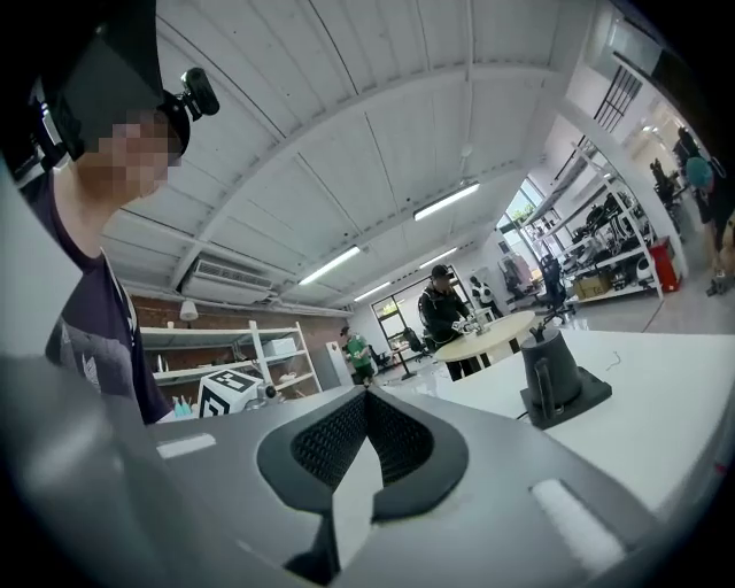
Please report the distance between the lens and the surface at (405, 256). Answer: 4.49 m
How far from the camera would you say the surface at (326, 256) is? Answer: 3.09 m
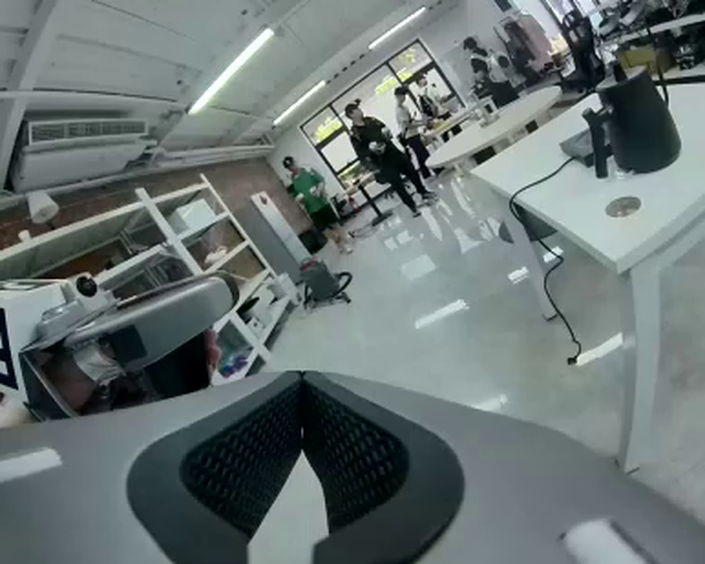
Please report the distance between the lens and the surface at (377, 358). Answer: 1.80 m
How far from the camera would you say the surface at (287, 323) is? Answer: 3.11 m
